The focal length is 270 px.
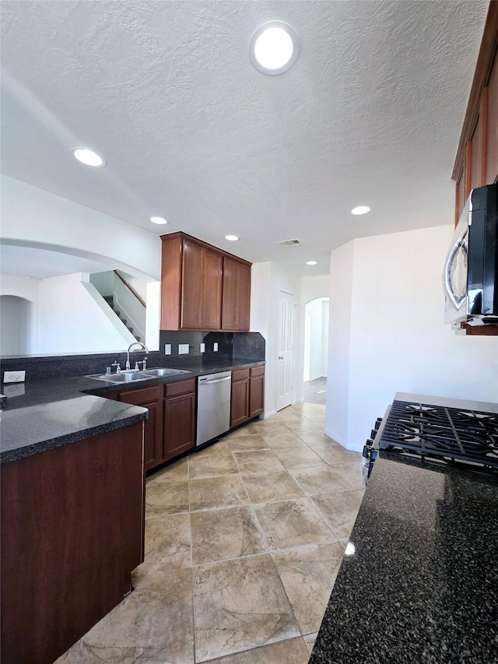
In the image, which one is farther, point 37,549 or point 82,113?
point 82,113

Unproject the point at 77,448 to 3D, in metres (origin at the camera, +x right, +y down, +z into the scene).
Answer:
(-0.76, 0.51, 1.19)

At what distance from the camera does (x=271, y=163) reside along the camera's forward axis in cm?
178

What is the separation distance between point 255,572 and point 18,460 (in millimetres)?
1388

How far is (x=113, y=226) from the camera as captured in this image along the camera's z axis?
2719 millimetres

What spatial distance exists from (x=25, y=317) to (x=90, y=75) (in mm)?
7578

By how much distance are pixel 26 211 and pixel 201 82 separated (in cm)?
178

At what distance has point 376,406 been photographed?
3078mm

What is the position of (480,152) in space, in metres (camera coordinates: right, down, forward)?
(0.95, -0.73, 1.11)

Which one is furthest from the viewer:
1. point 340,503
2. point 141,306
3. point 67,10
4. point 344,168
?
point 141,306

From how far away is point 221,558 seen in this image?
1.65m

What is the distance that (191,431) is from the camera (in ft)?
9.75

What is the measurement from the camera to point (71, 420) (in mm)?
1280

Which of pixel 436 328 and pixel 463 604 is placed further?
pixel 436 328

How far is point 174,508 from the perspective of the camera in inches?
82.7

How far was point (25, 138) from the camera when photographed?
62.7 inches

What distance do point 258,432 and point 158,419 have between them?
1.65m

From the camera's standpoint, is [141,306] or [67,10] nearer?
[67,10]

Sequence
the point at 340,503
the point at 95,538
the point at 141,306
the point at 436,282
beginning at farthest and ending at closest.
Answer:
the point at 141,306
the point at 436,282
the point at 340,503
the point at 95,538

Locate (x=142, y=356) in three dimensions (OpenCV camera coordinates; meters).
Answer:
(-1.25, 0.29, 3.16)

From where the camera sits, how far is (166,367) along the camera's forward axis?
3324mm

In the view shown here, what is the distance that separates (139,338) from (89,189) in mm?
3414

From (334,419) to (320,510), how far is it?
5.02ft
